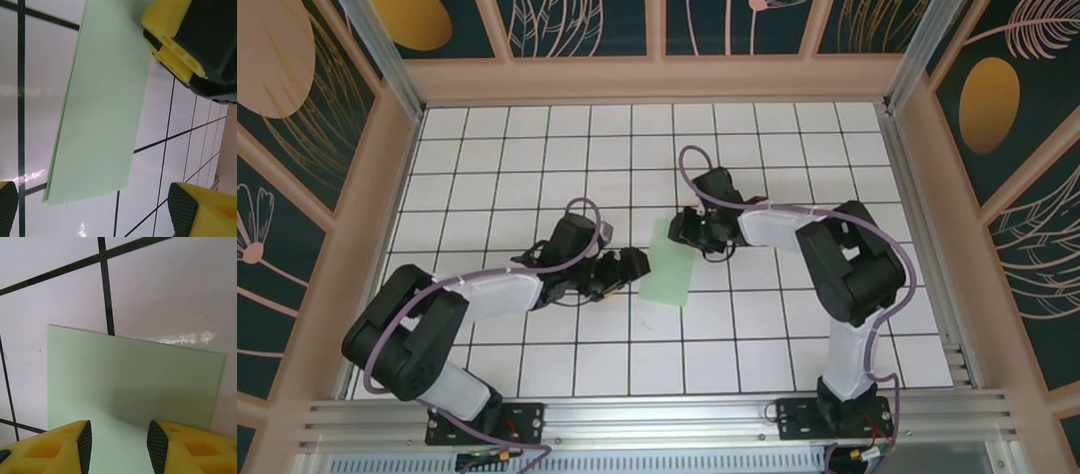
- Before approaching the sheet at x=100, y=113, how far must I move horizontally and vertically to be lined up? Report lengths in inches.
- Roughly 0.3 inches to the right and 0.3 inches up.
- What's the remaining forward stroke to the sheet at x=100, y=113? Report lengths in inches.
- The sheet at x=100, y=113: 2.8 inches.
